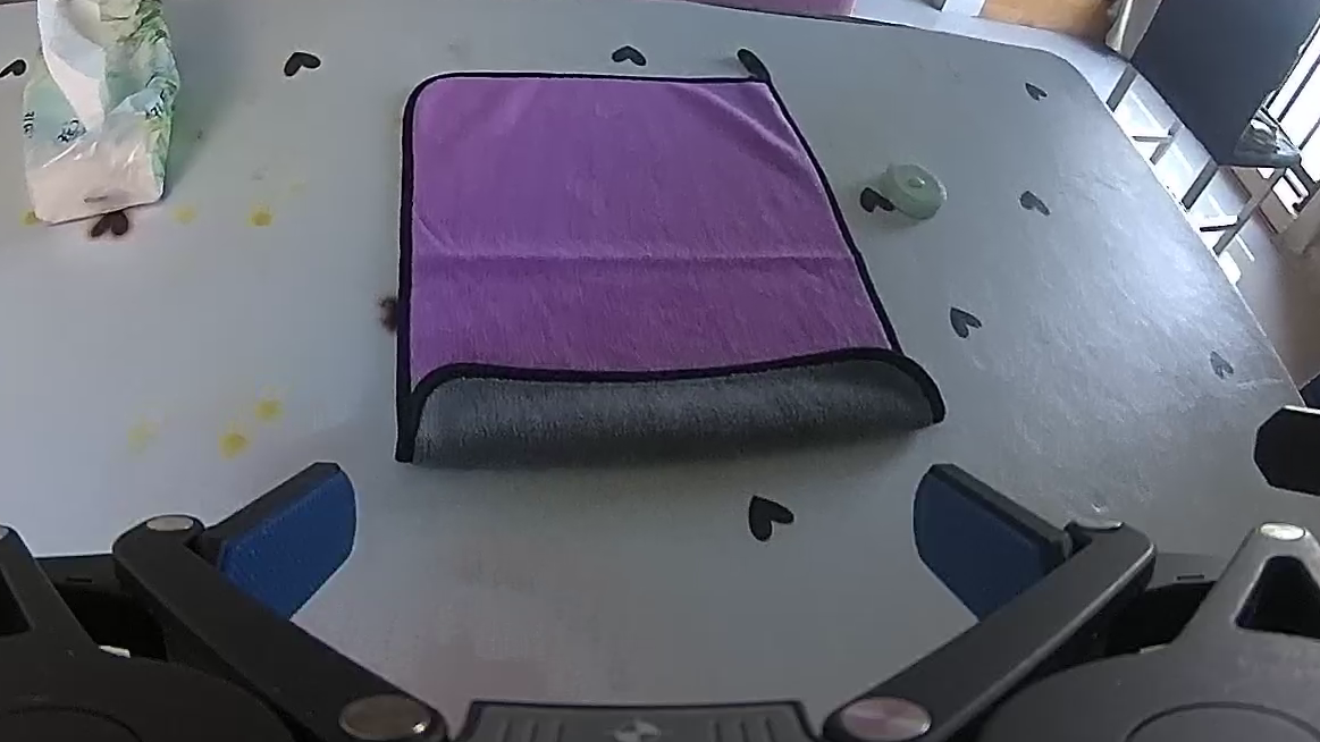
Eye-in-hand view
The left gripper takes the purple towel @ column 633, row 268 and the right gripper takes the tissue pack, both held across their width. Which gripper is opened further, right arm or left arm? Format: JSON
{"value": "left arm"}
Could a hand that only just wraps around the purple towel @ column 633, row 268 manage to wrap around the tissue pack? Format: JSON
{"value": "yes"}
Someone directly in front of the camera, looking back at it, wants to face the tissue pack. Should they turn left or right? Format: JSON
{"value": "right"}
